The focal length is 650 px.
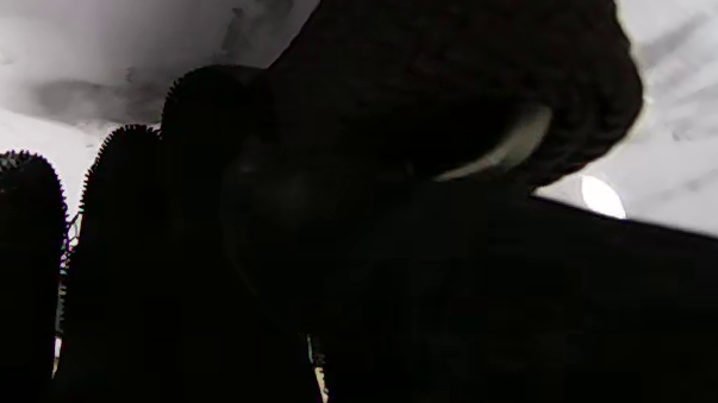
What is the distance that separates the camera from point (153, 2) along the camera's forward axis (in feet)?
0.366

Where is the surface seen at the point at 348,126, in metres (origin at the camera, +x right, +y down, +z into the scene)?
(-0.002, -0.012, 0.101)

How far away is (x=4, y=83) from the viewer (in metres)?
0.126

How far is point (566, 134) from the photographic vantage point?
103 millimetres

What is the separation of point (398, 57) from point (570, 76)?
0.023 metres

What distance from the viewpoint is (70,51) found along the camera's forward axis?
0.121 meters

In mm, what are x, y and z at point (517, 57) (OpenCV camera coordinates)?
(21, -20, 92)

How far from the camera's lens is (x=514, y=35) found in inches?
3.62

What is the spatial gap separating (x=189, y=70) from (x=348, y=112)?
49mm

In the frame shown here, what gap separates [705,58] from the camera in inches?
6.50

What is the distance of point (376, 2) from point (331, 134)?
2.2 centimetres

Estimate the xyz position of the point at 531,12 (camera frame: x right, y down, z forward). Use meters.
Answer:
(0.023, -0.026, 0.092)

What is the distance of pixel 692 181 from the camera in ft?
0.814

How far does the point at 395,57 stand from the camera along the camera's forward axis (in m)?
0.096

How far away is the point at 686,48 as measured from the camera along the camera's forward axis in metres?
0.159
